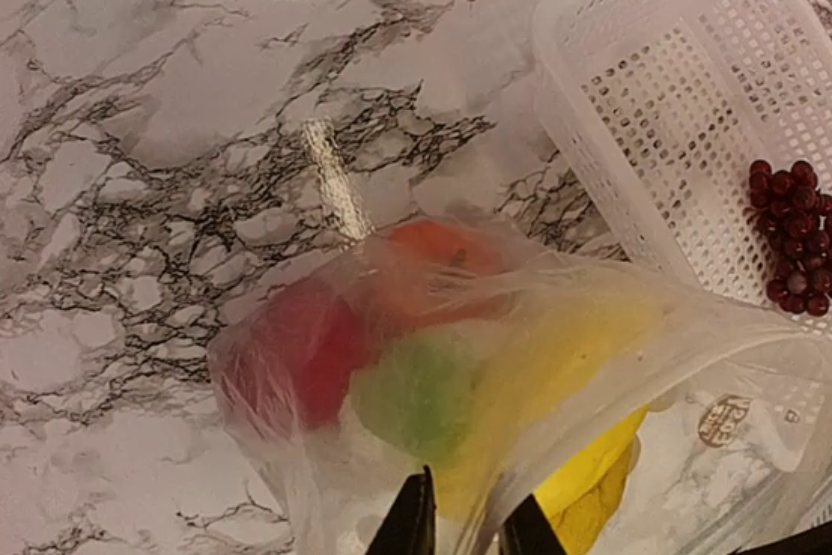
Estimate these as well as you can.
To point right at the white basket near 686,69, I need to shift 193 millimetres to the right and 50 millimetres up.
Depth-wise, along the approach, the white basket near 686,69 lies in front of the fingers by 355 millimetres.
